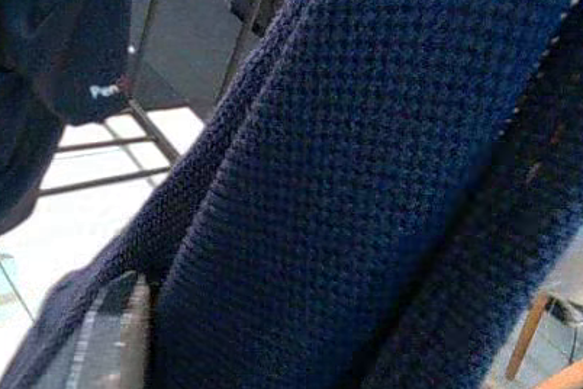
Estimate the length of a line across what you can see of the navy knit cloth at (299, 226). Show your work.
True size: about 5.2 cm
Endpoints: (188, 153), (493, 354)
Apparent size = sqrt((493 - 188)^2 + (354 - 153)^2) = 365 px
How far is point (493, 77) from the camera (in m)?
0.06
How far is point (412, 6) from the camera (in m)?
0.06
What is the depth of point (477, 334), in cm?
6.5
